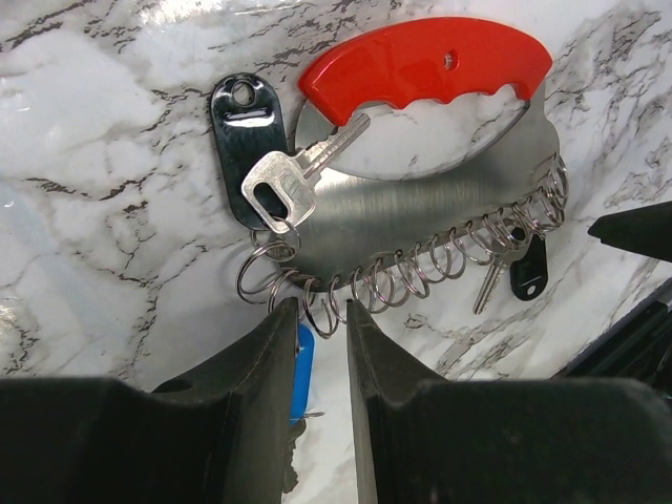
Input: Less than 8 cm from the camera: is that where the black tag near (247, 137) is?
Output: no
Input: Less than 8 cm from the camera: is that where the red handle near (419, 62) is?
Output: no
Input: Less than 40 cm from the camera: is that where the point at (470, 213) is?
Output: yes
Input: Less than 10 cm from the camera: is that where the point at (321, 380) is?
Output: no
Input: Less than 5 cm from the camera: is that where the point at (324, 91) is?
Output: no
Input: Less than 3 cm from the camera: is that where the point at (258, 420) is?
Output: no
